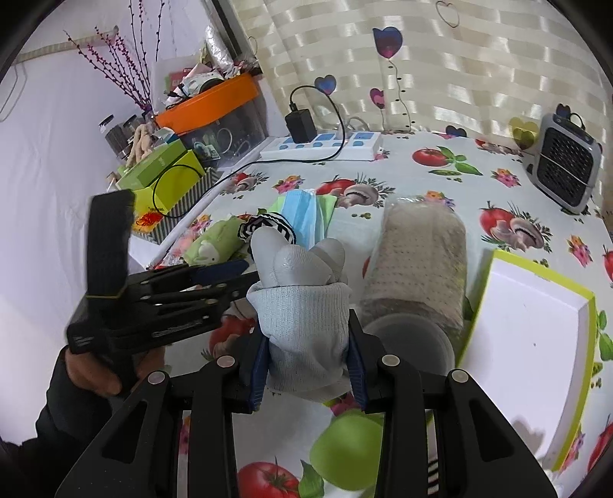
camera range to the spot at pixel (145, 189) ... 0.426 m.
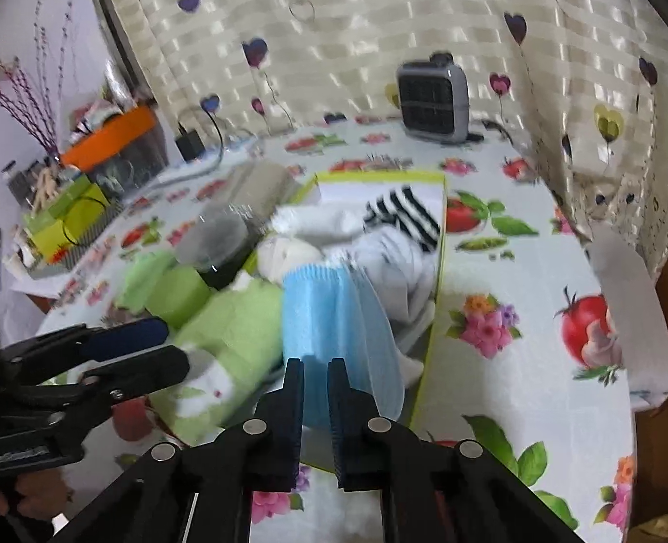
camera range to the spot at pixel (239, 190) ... 0.284 m.
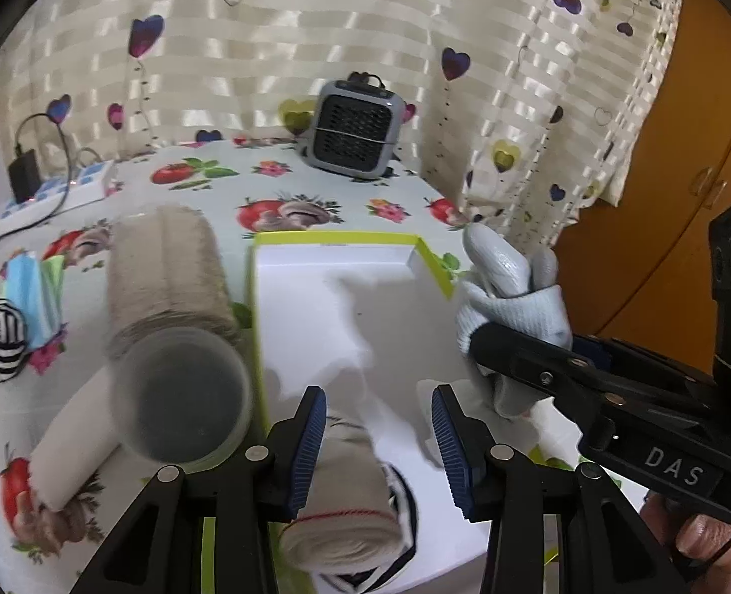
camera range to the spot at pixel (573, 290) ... 0.817 m.
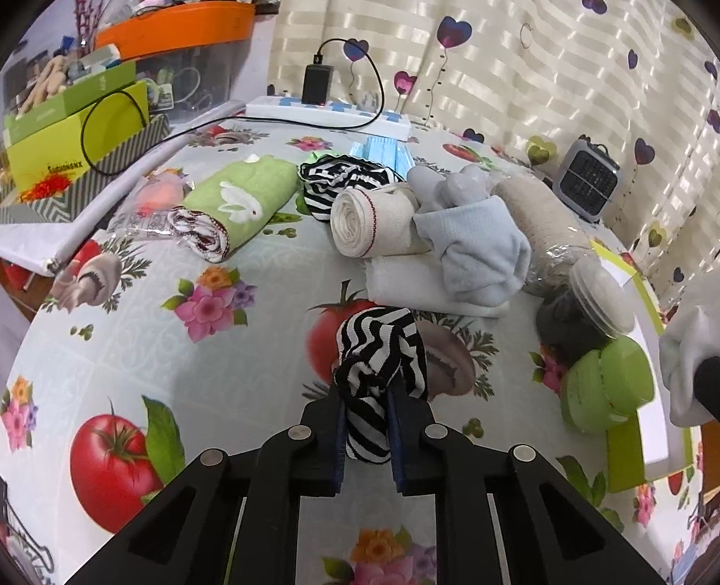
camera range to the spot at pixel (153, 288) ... 0.154 m.
